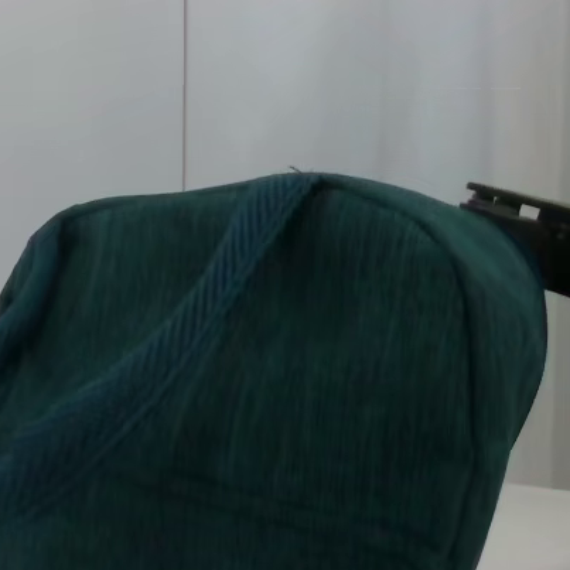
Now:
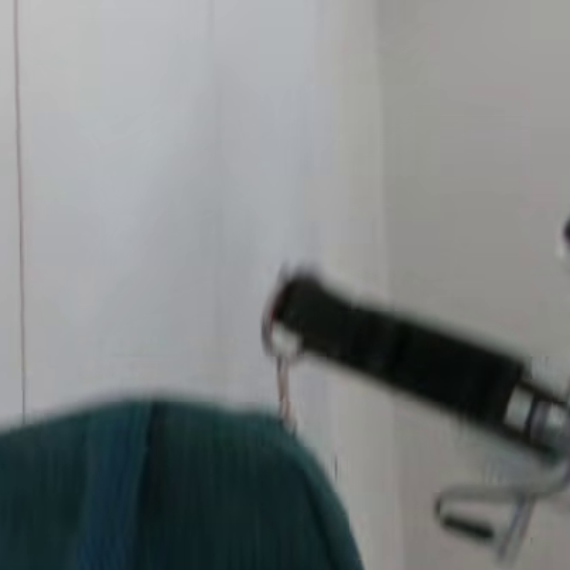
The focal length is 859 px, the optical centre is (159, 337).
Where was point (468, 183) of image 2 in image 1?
out of view
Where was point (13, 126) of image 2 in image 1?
out of view
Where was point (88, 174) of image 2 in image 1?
[254, 22]
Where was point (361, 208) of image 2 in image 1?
[540, 69]
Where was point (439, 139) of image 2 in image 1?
out of view
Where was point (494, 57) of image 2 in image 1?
out of view
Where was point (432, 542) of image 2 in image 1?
out of view
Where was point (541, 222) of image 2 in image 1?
out of view
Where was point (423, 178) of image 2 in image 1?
out of view
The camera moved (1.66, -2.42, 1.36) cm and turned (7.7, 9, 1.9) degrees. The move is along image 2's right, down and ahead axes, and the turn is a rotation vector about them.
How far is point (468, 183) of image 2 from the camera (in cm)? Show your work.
Match in image 1: out of view, so can't triangulate
Estimated depth ≈ 150.0 cm
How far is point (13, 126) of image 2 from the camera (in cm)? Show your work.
Match in image 1: out of view, so can't triangulate
Estimated depth ≈ 69.0 cm
